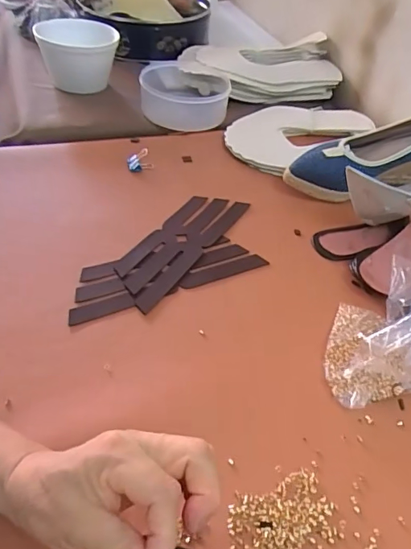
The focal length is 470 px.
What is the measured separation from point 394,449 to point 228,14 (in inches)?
38.27

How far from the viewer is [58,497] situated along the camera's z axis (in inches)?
9.96

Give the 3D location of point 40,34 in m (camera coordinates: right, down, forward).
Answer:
(-0.247, -0.361, 0.706)

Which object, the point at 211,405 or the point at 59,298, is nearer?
the point at 211,405

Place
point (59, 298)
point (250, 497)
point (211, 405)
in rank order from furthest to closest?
point (59, 298)
point (211, 405)
point (250, 497)

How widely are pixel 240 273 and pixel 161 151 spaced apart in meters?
0.255

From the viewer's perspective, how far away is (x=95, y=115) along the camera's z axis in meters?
0.708

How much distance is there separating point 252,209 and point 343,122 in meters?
0.266

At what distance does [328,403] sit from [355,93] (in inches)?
23.51

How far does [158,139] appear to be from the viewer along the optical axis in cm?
68.8

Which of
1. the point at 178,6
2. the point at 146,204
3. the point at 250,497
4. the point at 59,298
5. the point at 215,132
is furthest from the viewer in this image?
the point at 178,6

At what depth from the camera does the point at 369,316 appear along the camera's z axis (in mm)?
467

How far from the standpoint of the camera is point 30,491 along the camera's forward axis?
0.876 feet

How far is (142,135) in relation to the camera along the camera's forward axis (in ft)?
2.269

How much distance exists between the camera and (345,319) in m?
0.472

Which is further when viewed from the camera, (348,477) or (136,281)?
(136,281)

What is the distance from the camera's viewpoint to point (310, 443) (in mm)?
383

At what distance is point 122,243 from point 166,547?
34.1cm

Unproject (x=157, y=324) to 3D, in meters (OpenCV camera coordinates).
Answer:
(-0.047, 0.048, 0.458)

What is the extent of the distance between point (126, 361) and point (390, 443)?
23.8 centimetres

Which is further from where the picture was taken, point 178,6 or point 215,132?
point 178,6

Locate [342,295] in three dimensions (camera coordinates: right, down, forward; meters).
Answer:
(0.149, 0.022, 0.508)

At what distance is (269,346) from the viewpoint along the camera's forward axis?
447 millimetres
